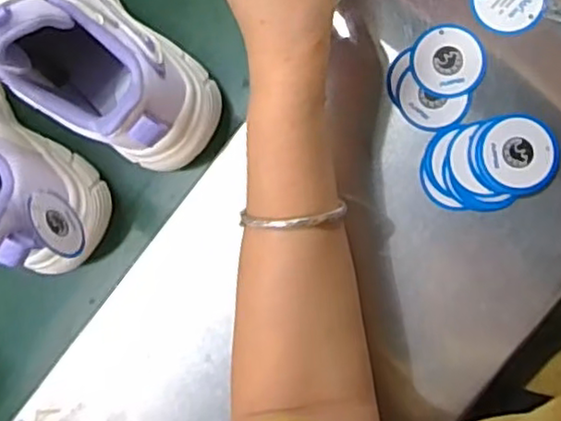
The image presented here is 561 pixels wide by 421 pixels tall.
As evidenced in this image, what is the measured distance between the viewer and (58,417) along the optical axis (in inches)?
19.79

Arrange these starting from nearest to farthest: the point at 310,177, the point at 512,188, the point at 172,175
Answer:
1. the point at 310,177
2. the point at 512,188
3. the point at 172,175

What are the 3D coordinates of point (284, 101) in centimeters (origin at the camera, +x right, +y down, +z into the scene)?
(0.3, -5.8, 34.7)

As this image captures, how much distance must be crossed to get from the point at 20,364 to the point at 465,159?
1.259 feet

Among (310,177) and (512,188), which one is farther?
(512,188)

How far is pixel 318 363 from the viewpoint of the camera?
1.252ft

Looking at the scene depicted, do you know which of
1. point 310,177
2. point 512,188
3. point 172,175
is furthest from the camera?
point 172,175

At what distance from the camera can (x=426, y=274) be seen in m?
0.436

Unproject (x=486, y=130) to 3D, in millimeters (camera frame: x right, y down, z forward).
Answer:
(133, -52, 410)

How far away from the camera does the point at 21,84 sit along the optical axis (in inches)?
16.26

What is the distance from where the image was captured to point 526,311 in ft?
1.383

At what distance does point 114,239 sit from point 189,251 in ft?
0.231

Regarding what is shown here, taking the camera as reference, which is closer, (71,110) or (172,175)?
(71,110)

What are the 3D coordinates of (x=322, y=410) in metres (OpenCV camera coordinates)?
(0.025, 0.109, 0.381)

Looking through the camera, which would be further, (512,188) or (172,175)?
(172,175)

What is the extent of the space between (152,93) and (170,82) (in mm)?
24

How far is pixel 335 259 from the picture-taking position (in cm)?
38.5

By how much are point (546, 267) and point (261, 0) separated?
0.247 meters

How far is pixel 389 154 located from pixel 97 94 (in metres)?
0.212

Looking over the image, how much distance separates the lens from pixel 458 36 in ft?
1.375

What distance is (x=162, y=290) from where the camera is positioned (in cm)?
48.9

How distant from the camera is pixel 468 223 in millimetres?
424

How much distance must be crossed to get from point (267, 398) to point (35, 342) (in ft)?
0.823
